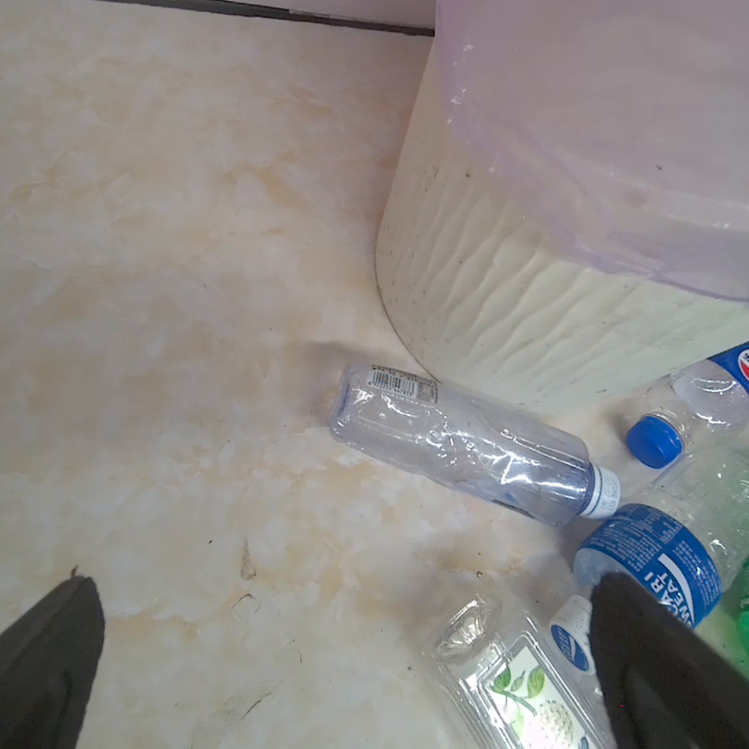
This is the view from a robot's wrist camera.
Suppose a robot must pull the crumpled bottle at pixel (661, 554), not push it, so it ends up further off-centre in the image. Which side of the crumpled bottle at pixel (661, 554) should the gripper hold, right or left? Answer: right
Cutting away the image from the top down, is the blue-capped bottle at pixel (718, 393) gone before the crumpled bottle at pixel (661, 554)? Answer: yes
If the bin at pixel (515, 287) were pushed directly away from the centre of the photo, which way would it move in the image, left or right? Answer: right
